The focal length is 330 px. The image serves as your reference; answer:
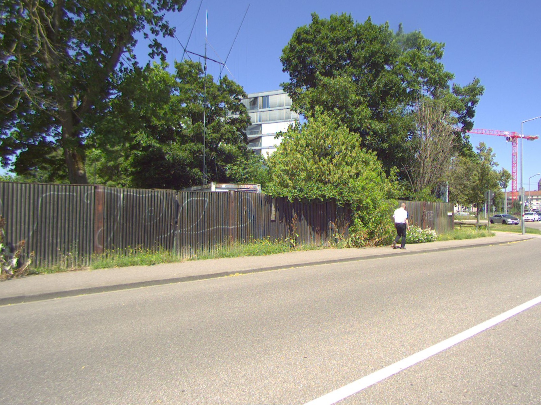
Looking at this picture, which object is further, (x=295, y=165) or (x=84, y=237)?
(x=295, y=165)

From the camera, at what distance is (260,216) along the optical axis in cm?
1183

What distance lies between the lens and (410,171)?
68.2 ft

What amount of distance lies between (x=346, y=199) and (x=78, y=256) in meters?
10.1

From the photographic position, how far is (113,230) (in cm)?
896

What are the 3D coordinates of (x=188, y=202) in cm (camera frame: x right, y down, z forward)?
(-250, 0, 1018)

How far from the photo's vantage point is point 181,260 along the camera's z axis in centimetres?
940

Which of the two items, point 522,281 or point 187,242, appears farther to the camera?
point 187,242

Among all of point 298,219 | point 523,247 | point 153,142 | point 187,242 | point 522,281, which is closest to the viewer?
point 522,281

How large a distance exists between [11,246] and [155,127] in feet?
80.3

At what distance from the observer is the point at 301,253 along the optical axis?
10766 millimetres

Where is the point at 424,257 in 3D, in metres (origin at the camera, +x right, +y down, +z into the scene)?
(5.10, 1.75, 10.93)

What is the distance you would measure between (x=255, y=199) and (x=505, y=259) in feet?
27.1

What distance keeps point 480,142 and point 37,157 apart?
4003 centimetres

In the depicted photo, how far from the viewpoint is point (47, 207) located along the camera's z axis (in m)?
8.12

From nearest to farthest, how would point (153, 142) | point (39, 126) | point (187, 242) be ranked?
1. point (187, 242)
2. point (39, 126)
3. point (153, 142)

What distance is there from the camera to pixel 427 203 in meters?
18.6

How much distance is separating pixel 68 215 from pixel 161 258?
2.52 meters

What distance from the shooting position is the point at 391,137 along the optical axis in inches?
780

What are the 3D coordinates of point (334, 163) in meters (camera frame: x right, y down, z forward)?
(3.21, -1.85, 16.52)

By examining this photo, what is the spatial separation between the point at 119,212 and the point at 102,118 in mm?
8135

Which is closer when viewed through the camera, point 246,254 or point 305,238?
point 246,254

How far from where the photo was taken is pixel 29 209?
7887 mm
